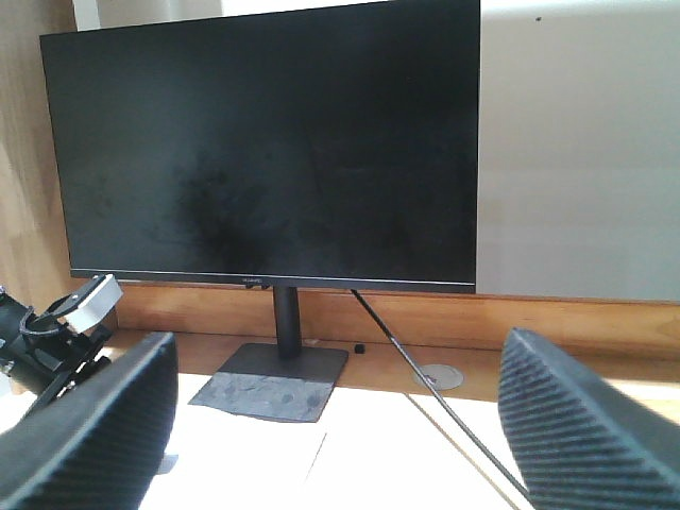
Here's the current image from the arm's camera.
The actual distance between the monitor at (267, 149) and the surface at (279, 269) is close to 14.9 cm.
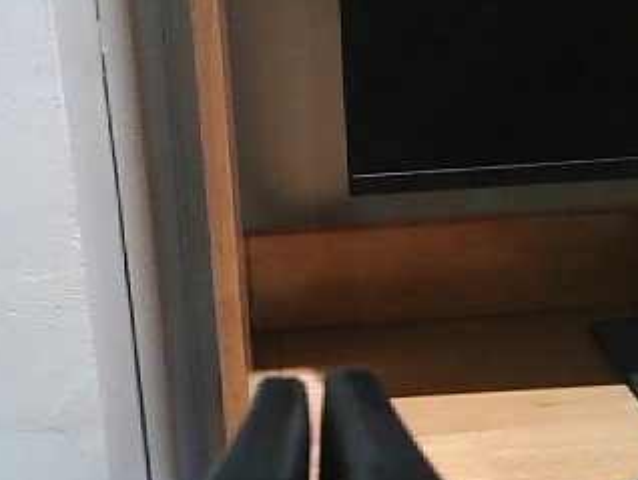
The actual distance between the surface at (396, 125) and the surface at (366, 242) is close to 20.6 cm.
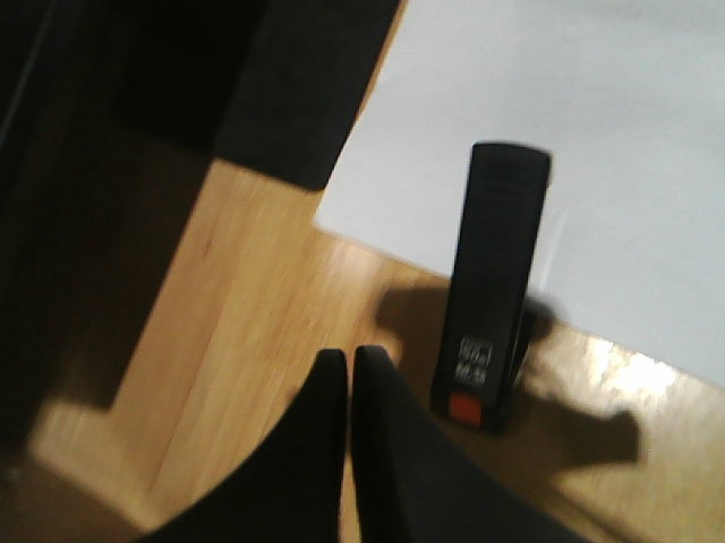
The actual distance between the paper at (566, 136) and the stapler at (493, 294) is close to 11.6 cm.
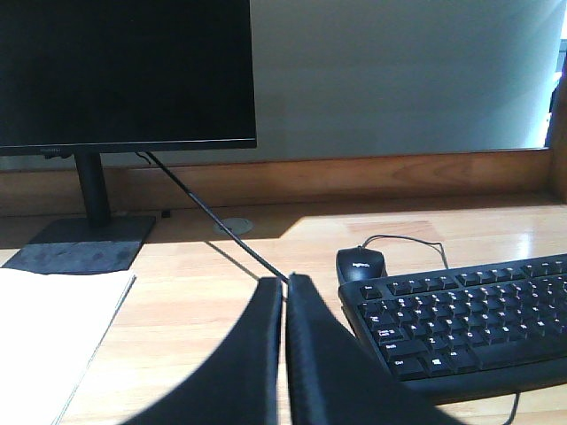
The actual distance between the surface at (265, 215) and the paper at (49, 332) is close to 38.6 cm.
